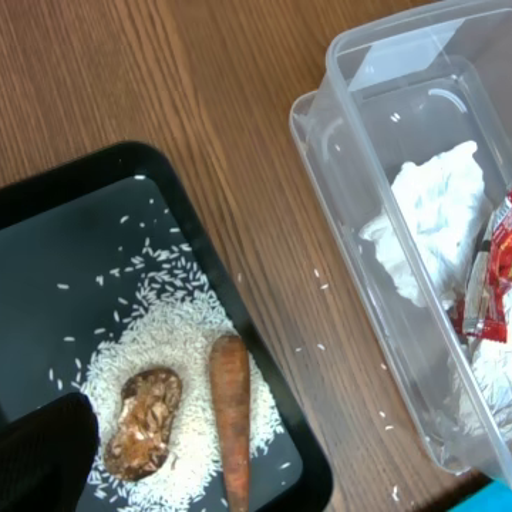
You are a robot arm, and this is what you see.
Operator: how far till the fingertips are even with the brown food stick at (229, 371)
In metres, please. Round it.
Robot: 0.16
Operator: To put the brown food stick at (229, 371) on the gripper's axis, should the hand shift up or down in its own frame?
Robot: down
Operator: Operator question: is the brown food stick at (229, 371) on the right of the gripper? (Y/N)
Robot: N
